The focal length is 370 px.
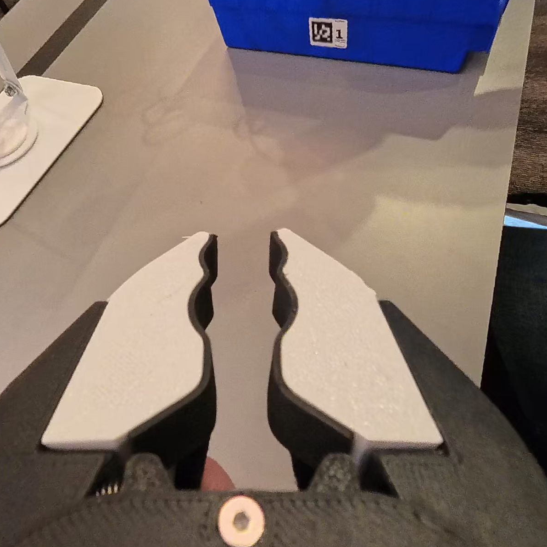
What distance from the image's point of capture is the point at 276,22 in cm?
39.1

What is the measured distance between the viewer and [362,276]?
0.295 m

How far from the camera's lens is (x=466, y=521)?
5.6cm

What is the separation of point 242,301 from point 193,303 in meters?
0.207

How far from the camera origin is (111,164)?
0.386 meters

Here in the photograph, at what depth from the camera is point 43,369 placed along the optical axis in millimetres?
72

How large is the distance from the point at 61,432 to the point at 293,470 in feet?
0.694

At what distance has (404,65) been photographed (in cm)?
38.6

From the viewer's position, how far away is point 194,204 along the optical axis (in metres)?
0.347

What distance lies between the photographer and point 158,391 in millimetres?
70

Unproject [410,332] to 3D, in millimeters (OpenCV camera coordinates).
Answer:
(30, 13, 87)

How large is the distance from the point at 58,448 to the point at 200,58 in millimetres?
490

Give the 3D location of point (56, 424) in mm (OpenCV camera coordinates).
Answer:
(-39, 26, 63)

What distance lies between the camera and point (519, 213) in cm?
69.1

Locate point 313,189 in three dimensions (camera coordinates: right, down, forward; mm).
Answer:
(34, -77, 337)
